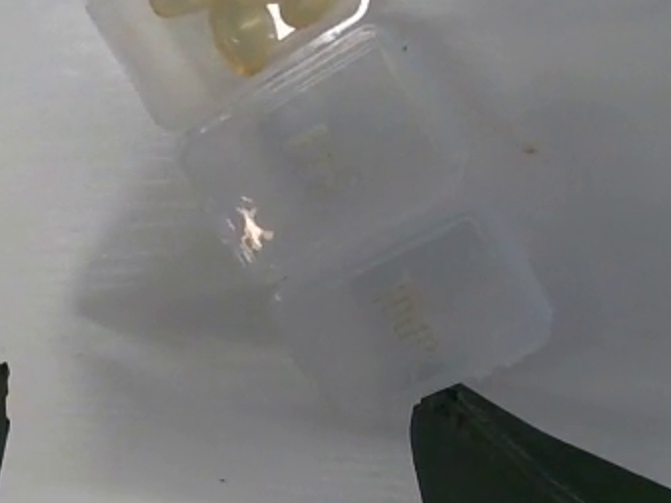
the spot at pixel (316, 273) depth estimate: 15.0 centimeters
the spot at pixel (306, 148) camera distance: 14.2 centimeters
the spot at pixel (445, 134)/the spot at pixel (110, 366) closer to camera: the spot at pixel (445, 134)
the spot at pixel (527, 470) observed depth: 9.7 centimeters
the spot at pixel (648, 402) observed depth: 15.1 centimeters
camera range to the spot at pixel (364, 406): 15.8 centimeters
